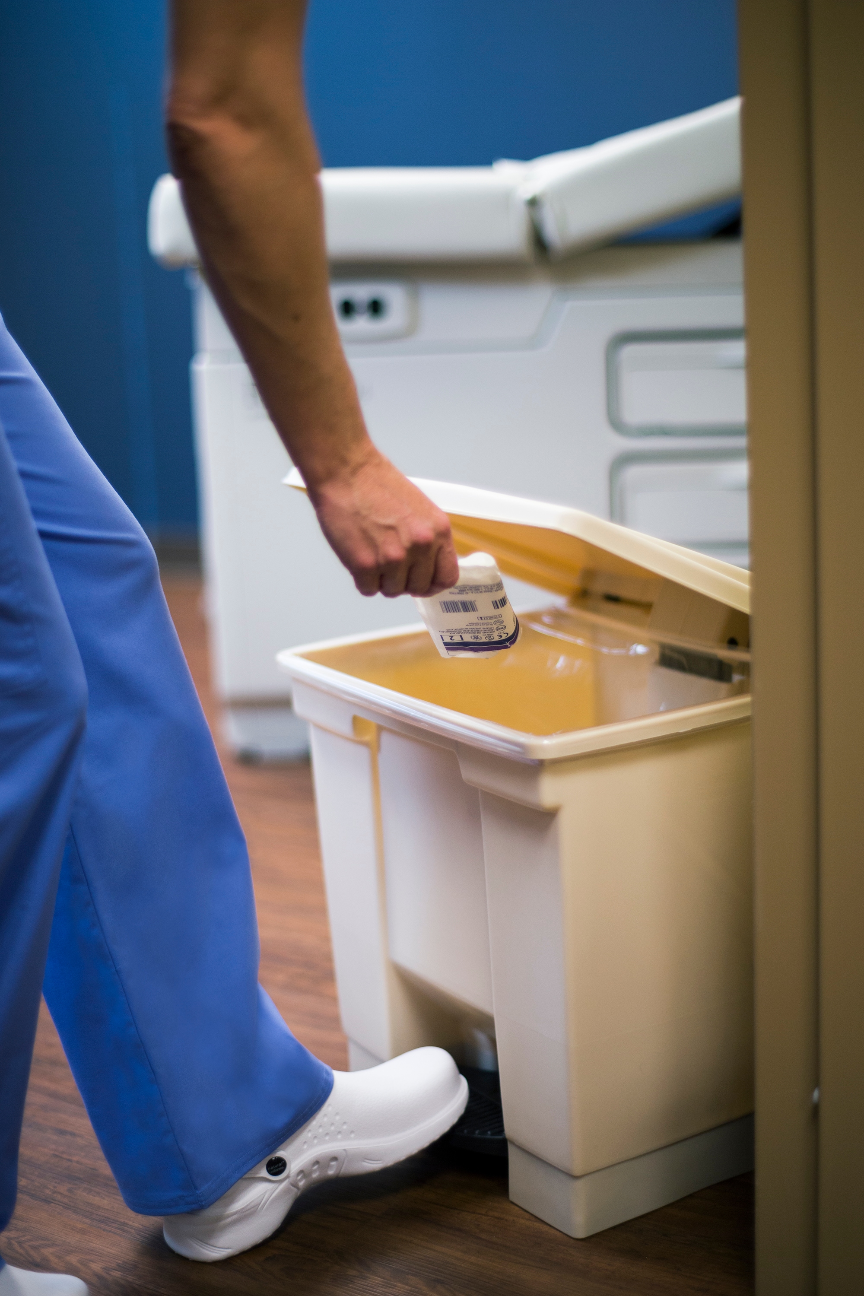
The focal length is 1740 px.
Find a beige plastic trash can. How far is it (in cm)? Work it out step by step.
Position in the image: (554, 856)
Edge pixels: (508, 498), (606, 1224)
Apparent span = √((606 − 508)² + (1224 − 498)²) = 733 px
Physical span ≈ 60.0 cm
Distance = focal length × physical span ÷ apparent span = 1740 × 60.0 ÷ 733 = 142.4 cm
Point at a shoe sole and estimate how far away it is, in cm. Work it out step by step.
Position in the image: (310, 1177)
Edge pixels: (180, 1255), (465, 1102)
Apparent span = √((465 − 180)² + (1255 − 1102)²) = 323 px
Physical span ≈ 26.7 cm
Distance = focal length × physical span ÷ apparent span = 1740 × 26.7 ÷ 323 = 143.8 cm
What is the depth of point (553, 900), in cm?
134.0
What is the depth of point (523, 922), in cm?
137.7
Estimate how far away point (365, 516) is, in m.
1.224
